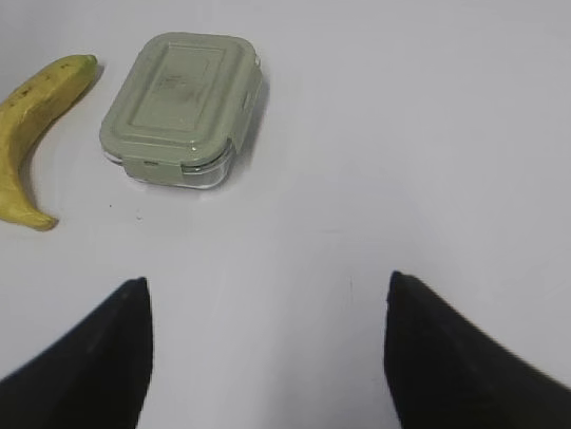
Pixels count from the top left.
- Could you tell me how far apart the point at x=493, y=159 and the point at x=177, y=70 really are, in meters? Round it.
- 0.27 meters
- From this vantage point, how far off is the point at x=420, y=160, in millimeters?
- 432 millimeters
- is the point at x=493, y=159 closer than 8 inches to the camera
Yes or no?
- no
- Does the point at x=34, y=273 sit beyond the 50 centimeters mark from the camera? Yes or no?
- no
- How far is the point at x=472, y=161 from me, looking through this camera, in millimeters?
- 428 millimeters
